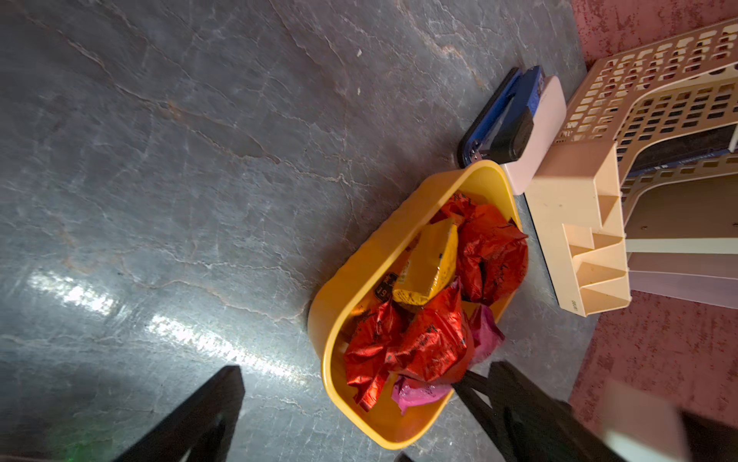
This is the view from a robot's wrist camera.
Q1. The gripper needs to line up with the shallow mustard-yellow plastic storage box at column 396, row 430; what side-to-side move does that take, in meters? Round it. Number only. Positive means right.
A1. 0.03

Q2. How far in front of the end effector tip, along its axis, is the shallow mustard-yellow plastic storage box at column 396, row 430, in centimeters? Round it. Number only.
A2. 7

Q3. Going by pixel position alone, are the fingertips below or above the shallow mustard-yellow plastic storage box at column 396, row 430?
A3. above

